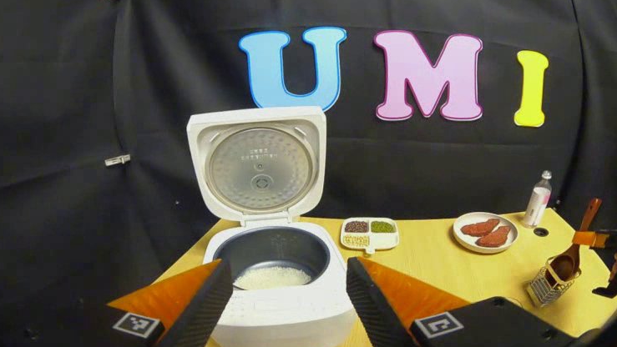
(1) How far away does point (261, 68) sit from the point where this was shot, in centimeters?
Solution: 73.3 centimeters or so.
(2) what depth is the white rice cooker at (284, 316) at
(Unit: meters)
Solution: 0.287 meters, roughly.
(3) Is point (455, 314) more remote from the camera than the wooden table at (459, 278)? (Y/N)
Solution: N
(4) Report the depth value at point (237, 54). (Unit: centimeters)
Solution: 72.1 centimeters, roughly.
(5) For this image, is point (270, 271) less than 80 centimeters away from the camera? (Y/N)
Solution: Y
